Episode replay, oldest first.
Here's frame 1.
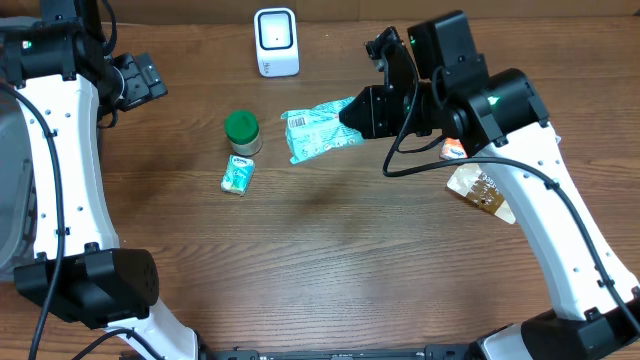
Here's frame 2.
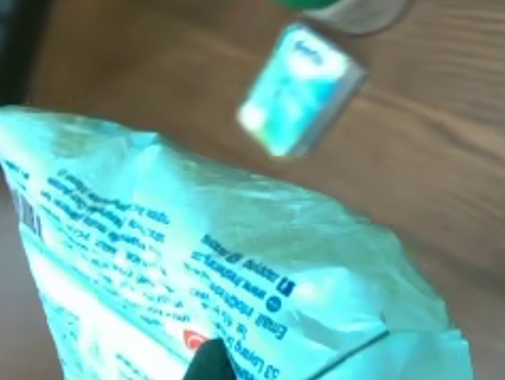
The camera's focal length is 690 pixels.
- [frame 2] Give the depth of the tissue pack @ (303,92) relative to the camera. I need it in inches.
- approximately 16.6 inches
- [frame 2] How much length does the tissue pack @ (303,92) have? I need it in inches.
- approximately 3.1 inches
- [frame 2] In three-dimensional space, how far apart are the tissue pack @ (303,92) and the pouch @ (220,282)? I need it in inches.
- approximately 13.2 inches
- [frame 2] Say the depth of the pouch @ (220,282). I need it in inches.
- approximately 3.5 inches
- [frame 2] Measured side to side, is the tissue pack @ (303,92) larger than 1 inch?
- yep
